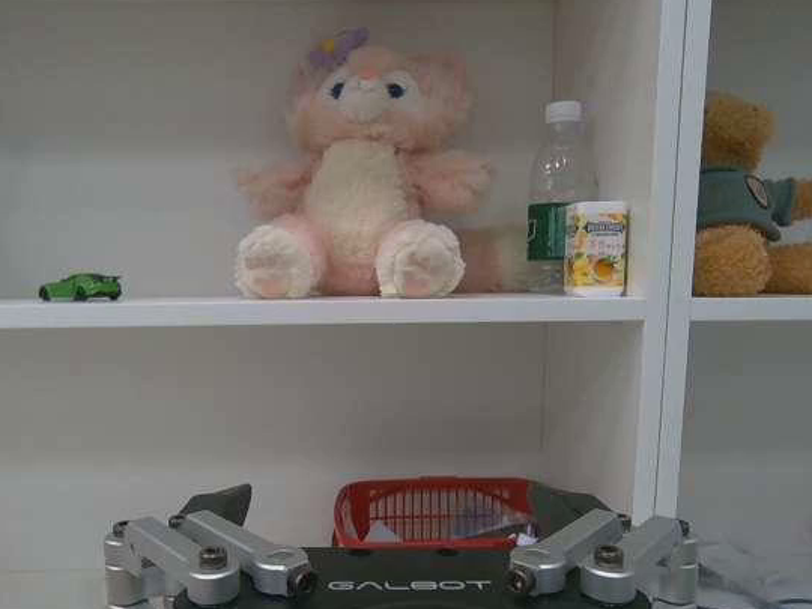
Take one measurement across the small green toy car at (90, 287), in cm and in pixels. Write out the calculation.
Physical size ≈ 7.5 cm
Opposite edges: (41, 287), (121, 287)
Apparent size = 121 - 41 = 80 px
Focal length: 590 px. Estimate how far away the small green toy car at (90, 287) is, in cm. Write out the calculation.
Distance from the camera = focal length × physical size / apparent size = 590 × 7.5 / 80 = 55.3 cm
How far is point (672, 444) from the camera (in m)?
0.491
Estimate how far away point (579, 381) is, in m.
0.611
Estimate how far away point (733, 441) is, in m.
0.739
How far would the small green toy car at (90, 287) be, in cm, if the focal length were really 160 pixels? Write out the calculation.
Distance from the camera = focal length × physical size / apparent size = 160 × 7.5 / 80 = 15.0 cm
